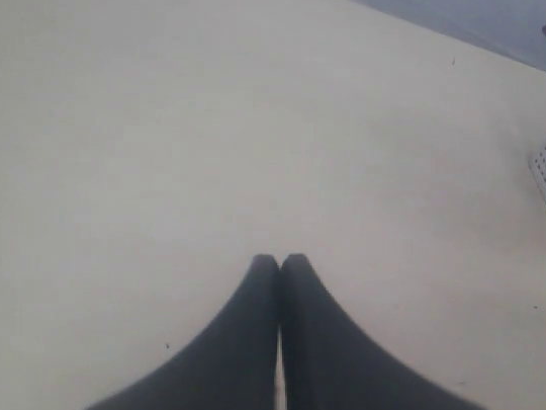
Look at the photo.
Not the pixel distance, the real one: how far is the spot at pixel (440, 373) from the spot at pixel (50, 19)? Report lengths in mm. Leave out the unit. Answer: 391
Which is the more distant of the spot at pixel (329, 30) and the spot at pixel (440, 373)? Answer: spot at pixel (329, 30)
Guess how far the spot at pixel (50, 19) is from the lens. Report lengths in mm. Leave out the unit. Answer: 408
